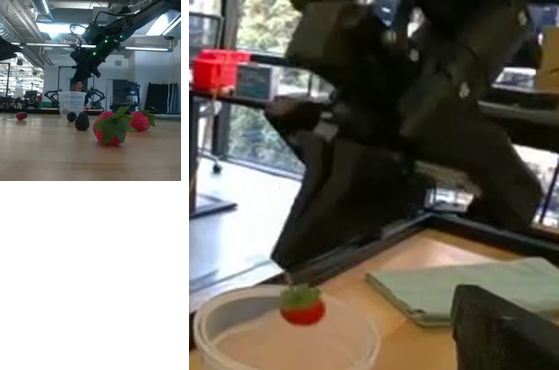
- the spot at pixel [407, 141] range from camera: 31.5 cm.
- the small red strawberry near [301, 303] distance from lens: 36.3 cm.
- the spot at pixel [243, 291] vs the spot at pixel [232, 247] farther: The spot at pixel [232, 247].
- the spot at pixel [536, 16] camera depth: 38.7 cm.
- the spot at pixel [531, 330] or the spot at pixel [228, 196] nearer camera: The spot at pixel [531, 330].
